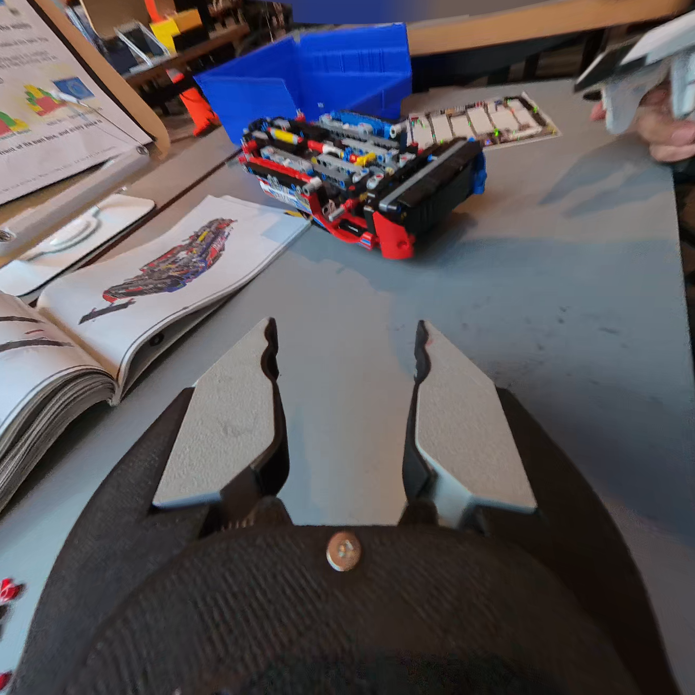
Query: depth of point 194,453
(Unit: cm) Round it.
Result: 7 cm.
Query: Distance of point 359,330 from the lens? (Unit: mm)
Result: 227 mm.
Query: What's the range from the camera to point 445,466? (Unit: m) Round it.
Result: 0.07 m.
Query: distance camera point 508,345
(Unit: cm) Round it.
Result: 19 cm.
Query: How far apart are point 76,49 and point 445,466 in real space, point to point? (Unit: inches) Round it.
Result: 24 in.
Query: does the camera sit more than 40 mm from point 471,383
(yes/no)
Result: Yes.
